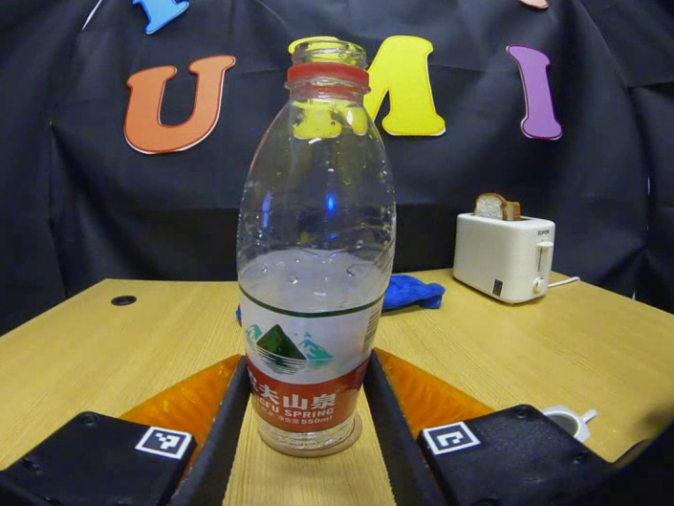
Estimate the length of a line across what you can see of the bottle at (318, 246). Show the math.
Physical size ≈ 5.1 cm
Edges: (237, 246), (394, 246)
Size in pixels = 394 − 237 = 157 px
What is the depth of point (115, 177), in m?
0.612
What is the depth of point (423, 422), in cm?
7.4
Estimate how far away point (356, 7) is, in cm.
56.2
